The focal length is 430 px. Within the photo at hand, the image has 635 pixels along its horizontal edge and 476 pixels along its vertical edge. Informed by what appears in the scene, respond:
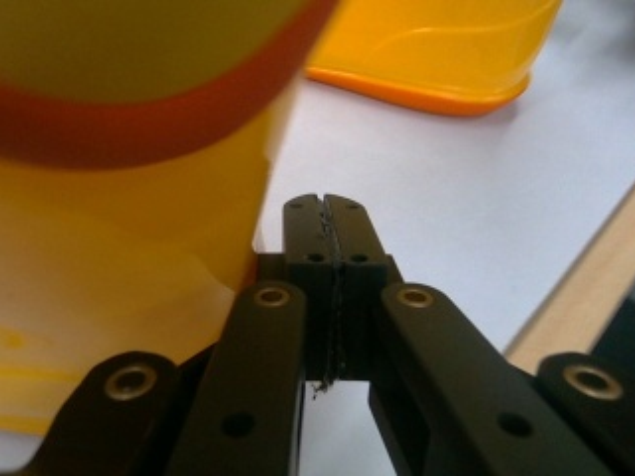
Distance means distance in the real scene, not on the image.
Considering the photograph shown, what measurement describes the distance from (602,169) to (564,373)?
7.40 inches

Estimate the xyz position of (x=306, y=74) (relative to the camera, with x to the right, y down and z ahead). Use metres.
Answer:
(-0.006, -0.081, 0.214)

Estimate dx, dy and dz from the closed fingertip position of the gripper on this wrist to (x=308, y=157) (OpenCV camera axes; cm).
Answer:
(-0.2, -3.1, 8.3)

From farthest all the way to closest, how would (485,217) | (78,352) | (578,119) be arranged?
(578,119) → (485,217) → (78,352)

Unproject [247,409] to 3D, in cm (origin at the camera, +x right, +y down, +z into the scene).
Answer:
(-0.9, 2.1, 5.3)

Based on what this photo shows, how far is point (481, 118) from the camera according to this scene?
0.727ft

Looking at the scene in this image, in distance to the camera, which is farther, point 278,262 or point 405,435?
point 278,262

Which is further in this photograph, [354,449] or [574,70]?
[574,70]

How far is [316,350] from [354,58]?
0.537ft

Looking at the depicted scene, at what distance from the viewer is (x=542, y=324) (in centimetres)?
16.7

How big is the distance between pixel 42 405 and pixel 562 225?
8.01 inches

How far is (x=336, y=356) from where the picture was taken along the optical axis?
0.293 feet

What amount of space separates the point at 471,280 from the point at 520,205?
5.0 cm

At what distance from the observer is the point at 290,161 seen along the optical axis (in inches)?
7.39

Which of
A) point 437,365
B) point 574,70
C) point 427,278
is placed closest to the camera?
point 437,365

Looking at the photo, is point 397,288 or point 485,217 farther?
point 485,217

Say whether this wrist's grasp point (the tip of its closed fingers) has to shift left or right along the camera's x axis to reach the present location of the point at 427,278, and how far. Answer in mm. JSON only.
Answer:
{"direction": "right", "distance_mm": 43}

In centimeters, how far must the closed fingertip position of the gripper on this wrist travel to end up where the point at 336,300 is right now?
2.7

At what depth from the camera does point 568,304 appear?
0.174 meters

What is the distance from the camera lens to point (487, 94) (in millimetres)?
209

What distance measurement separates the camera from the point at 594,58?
266 mm

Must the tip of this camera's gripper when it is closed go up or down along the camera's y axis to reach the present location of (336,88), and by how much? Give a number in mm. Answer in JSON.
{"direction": "up", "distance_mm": 71}

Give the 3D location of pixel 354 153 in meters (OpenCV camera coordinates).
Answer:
(0.016, -0.038, 0.196)

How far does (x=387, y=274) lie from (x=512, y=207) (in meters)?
0.126

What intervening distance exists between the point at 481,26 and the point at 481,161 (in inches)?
2.28

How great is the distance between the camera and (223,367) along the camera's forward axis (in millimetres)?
60

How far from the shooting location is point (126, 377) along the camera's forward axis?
0.060m
